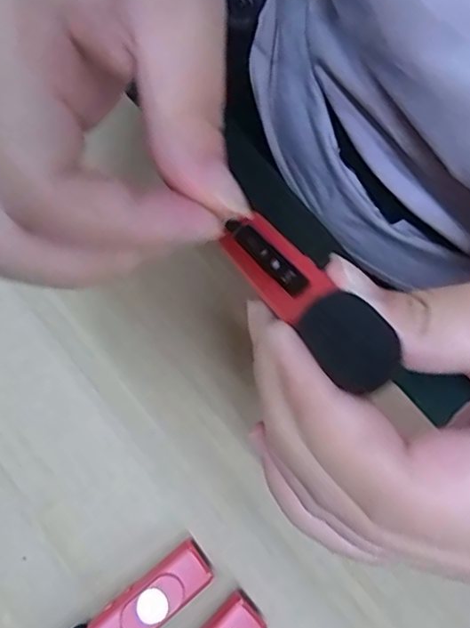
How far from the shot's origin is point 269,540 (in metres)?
0.230

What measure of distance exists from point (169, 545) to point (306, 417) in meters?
0.120

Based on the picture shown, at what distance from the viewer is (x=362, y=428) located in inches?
4.87

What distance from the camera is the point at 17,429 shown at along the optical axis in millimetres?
227

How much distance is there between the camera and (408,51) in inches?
9.28

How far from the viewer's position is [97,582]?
22.3 cm

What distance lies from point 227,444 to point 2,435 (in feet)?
0.290

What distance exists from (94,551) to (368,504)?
0.139m

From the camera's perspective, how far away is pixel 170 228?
0.126 m

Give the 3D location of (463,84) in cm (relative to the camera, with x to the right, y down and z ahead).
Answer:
(9.1, -9.3, 22.5)

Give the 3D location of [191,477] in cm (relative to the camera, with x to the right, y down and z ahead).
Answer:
(-1.8, 6.1, 23.1)

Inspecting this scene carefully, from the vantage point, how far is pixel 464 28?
212mm

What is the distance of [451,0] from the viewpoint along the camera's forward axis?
209 mm

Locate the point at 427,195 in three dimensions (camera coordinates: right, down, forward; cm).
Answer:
(10.8, -7.0, 32.4)

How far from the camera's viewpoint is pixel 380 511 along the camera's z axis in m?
0.122
